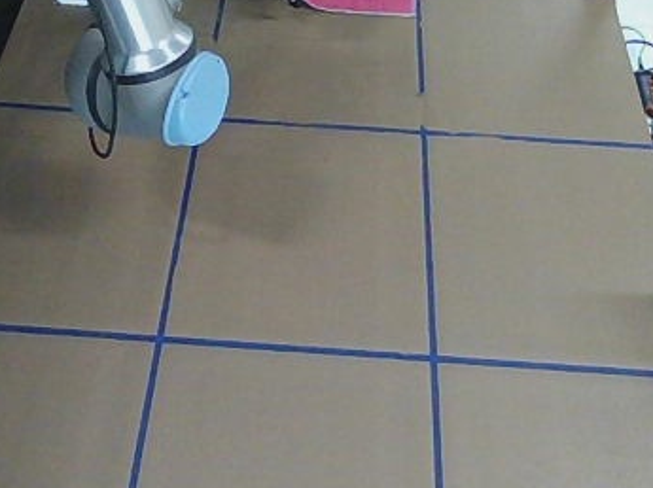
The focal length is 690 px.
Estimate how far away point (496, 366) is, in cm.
99.9
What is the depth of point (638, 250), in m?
1.102
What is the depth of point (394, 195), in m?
1.162
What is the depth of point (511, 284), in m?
1.070
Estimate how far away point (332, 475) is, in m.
0.914
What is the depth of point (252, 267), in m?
1.086
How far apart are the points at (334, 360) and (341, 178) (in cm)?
31.0
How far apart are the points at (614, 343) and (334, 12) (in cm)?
78.2
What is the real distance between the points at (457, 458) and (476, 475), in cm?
3.0
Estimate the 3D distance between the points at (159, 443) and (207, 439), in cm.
6.4
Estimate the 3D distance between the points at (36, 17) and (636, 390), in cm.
123.5
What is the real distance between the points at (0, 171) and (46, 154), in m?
0.079
